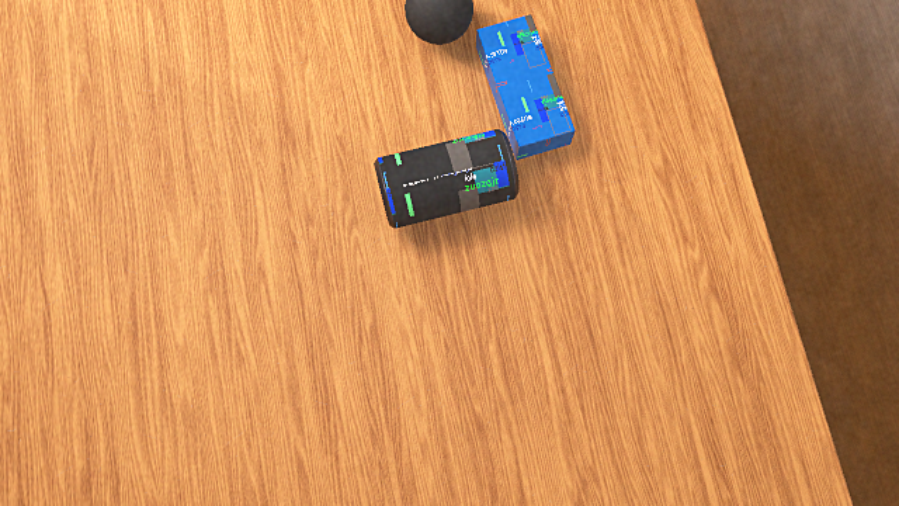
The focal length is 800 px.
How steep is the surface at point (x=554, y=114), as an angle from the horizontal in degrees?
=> 0
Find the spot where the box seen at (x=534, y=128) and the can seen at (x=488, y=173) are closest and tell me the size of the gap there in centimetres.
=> 1
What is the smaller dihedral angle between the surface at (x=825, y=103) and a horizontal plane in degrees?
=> 90
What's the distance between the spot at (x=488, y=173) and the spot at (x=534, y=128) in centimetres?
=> 8
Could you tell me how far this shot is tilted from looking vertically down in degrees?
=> 15
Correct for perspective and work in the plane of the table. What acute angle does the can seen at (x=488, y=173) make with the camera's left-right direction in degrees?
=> 14
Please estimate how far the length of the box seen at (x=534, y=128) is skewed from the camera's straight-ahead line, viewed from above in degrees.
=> 17
